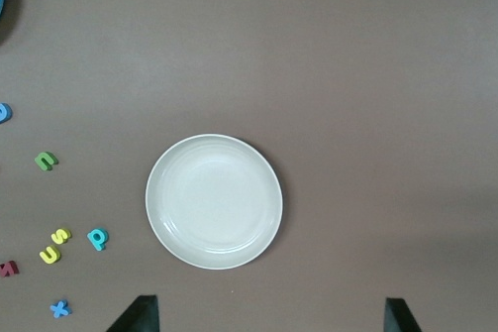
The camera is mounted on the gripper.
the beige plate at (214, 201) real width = 0.199 m
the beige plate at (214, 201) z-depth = 0.567 m
